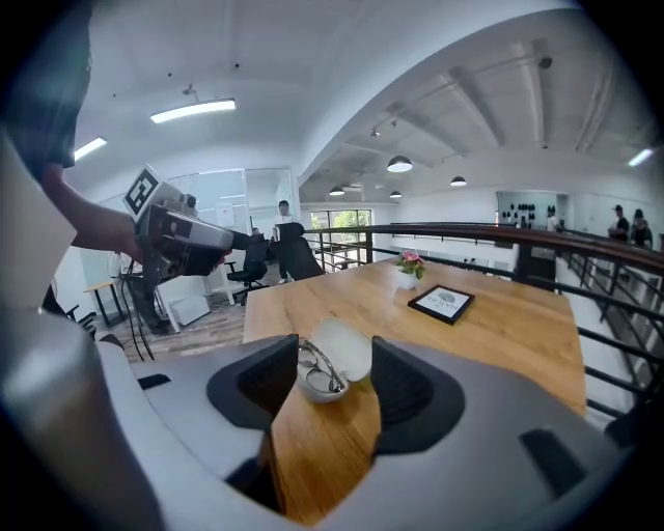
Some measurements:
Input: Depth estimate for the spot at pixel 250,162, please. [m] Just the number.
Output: 2.53
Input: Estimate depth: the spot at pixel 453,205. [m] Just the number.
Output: 4.54
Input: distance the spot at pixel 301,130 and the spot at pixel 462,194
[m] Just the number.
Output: 5.24
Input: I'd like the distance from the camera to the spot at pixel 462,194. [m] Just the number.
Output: 4.20
